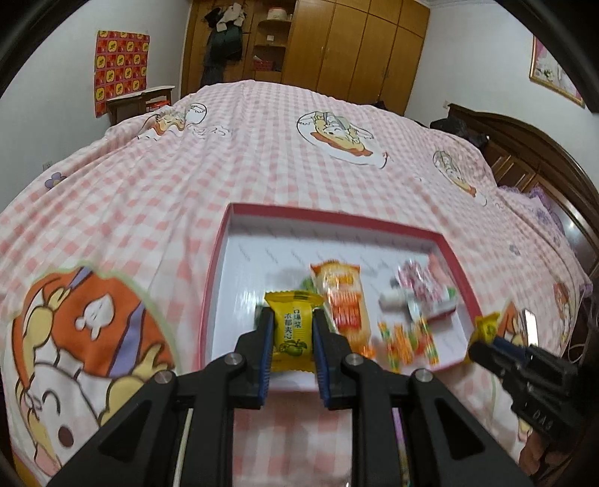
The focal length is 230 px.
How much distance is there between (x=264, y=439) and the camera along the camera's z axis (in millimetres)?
123

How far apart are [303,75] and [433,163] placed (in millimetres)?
2184

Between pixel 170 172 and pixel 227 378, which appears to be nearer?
pixel 227 378

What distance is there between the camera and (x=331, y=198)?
343mm

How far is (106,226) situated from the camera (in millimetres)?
198

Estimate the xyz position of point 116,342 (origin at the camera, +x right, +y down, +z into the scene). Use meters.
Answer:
(-0.137, 0.068, 0.133)

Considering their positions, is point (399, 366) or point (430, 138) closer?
point (399, 366)

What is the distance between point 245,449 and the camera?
11.6 cm

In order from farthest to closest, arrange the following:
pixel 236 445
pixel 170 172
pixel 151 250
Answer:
pixel 170 172
pixel 151 250
pixel 236 445

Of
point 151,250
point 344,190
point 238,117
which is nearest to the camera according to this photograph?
point 151,250

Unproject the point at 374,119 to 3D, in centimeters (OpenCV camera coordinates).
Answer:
(33.2, -53.7, 74.1)

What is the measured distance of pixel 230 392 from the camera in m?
0.065

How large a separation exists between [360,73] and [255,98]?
2.297 metres

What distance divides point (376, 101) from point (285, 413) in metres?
3.076

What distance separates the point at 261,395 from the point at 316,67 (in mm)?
2906

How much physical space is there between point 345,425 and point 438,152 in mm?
1052

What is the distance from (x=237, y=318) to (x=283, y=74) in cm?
281.5

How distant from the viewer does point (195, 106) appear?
591 millimetres

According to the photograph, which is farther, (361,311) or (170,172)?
(170,172)

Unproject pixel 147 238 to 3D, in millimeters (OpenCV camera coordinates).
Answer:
(-152, -19, 210)

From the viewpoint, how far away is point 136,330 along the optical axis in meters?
0.147

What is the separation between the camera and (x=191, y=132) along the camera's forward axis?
456mm

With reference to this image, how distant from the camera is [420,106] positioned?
1.948 metres
